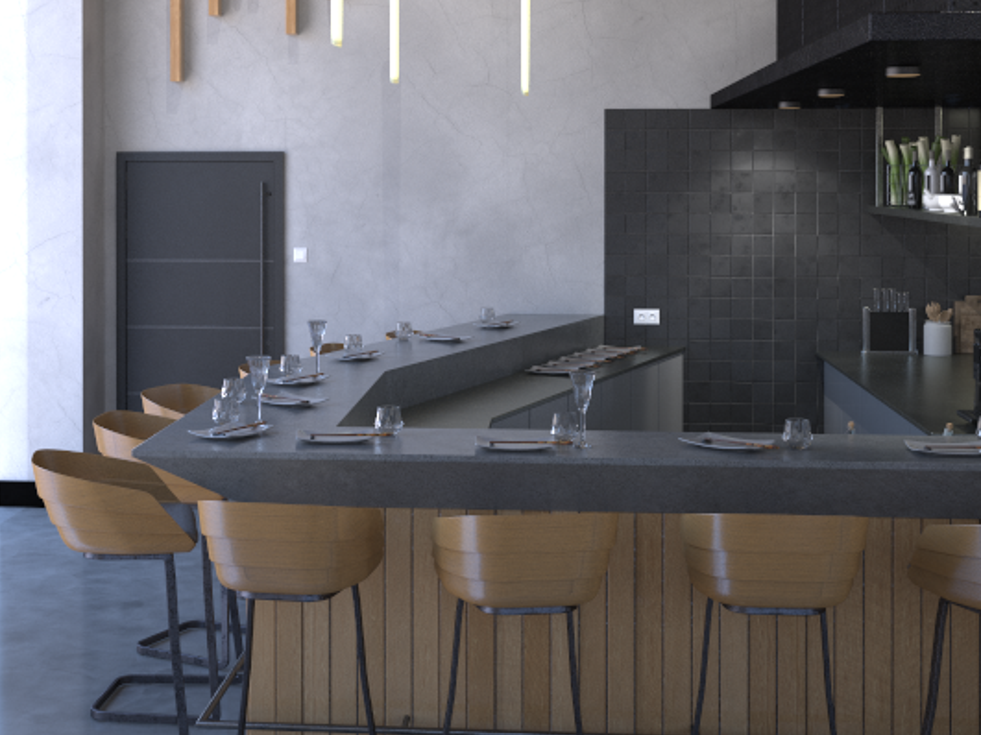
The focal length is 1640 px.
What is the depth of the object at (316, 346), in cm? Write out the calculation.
Edge pixels: (322, 319), (316, 378)
Real size ≈ 24.1 cm
Size in pixels = √((322 − 316)² + (378 − 319)²) = 59 px
Distance = focal length × real size / size in pixels = 1640 × 24.1 / 59 = 669.9 cm
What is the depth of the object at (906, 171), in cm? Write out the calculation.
Edge pixels: (906, 139), (908, 207)
Real size ≈ 37.9 cm
Size in pixels = √((908 − 906)² + (207 − 139)²) = 68 px
Distance = focal length × real size / size in pixels = 1640 × 37.9 / 68 = 914.1 cm
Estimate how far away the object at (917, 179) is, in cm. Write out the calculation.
Edge pixels: (916, 143), (916, 208)
Real size ≈ 34.9 cm
Size in pixels = 208 − 143 = 65 px
Distance = focal length × real size / size in pixels = 1640 × 34.9 / 65 = 880.6 cm
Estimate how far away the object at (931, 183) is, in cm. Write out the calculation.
Edge pixels: (933, 149), (928, 209)
Real size ≈ 31.1 cm
Size in pixels = √((933 − 928)² + (209 − 149)²) = 60 px
Distance = focal length × real size / size in pixels = 1640 × 31.1 / 60 = 850.1 cm
